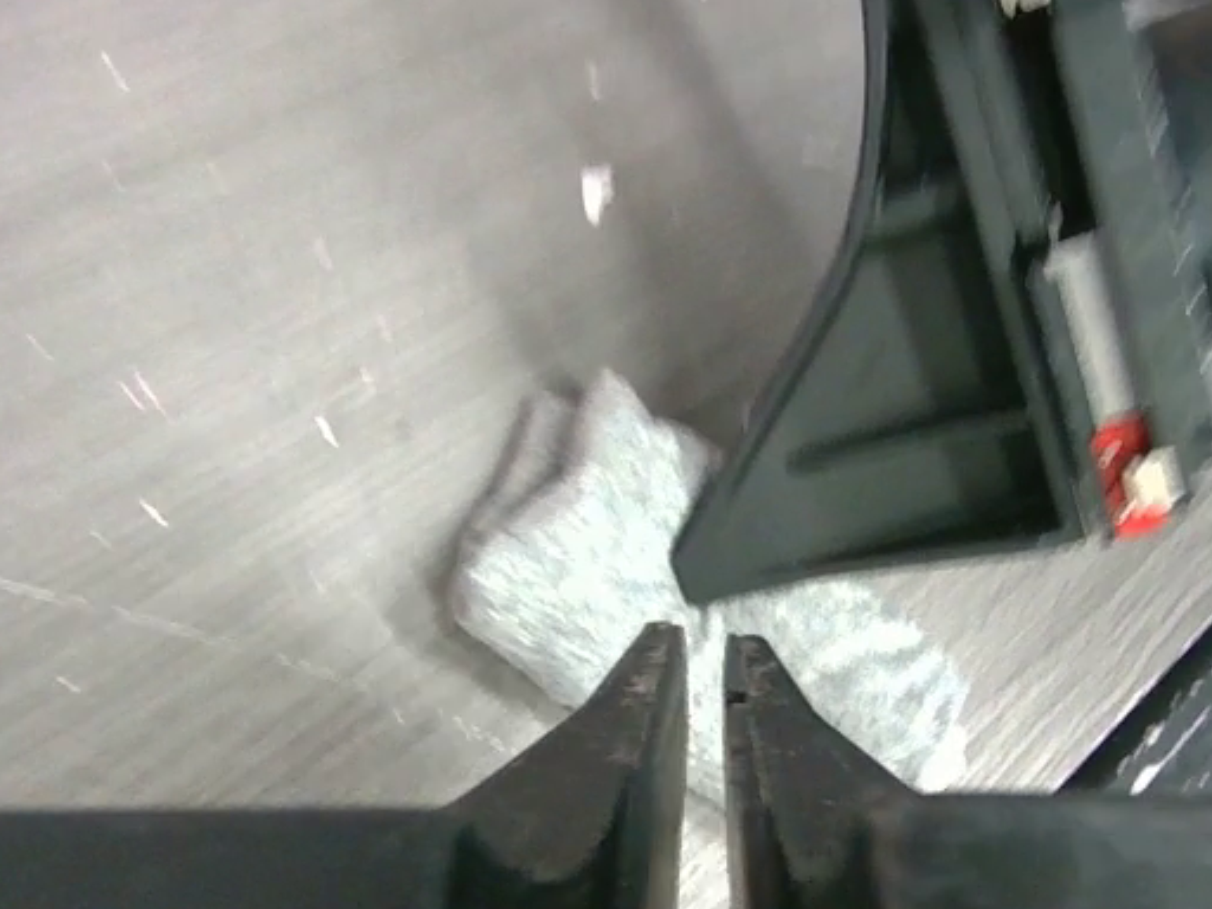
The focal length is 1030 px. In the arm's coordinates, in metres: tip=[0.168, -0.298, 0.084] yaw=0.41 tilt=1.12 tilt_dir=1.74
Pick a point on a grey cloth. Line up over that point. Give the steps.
Grey cloth: pixel (566, 581)
Going straight down, the gripper lands at: (546, 675)
Error right in the image ≈ -0.004 m
Error up in the image ≈ 0.017 m
Image right, in the arm's axes = (cos(yaw), sin(yaw)) = (cos(0.41), sin(0.41)) = (0.917, 0.399)
Image up, in the arm's axes = (-sin(yaw), cos(yaw)) = (-0.399, 0.917)
Move = error right × image right + error up × image up = -0.004 × (0.917, 0.399) + 0.017 × (-0.399, 0.917) = (-0.010, 0.014) m
Target = tip + move = (0.168, -0.298) + (-0.010, 0.014) = (0.158, -0.284) m
Distance to move = √((-0.010)² + 0.014²) = 0.017 m
Lined up already (within 0.02 m)? 0.017 < 0.02, so yes
